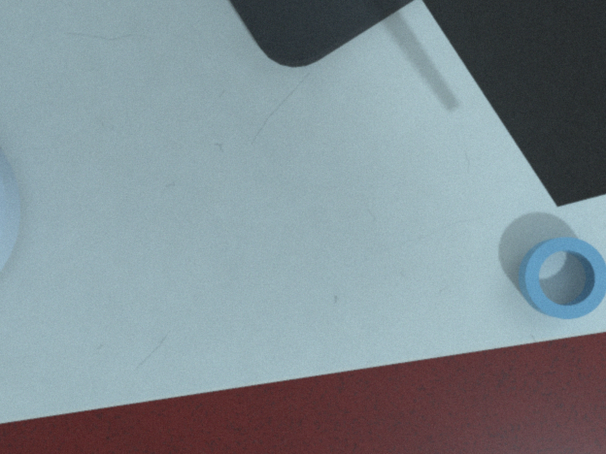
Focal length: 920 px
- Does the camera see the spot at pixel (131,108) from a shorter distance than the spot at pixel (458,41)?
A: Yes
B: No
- B
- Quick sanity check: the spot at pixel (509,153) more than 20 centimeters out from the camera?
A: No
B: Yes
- B
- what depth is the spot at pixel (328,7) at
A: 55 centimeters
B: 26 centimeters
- A
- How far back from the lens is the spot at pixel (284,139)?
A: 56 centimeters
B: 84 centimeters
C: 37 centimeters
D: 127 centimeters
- A
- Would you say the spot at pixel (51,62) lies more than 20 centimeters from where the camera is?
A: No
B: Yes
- B
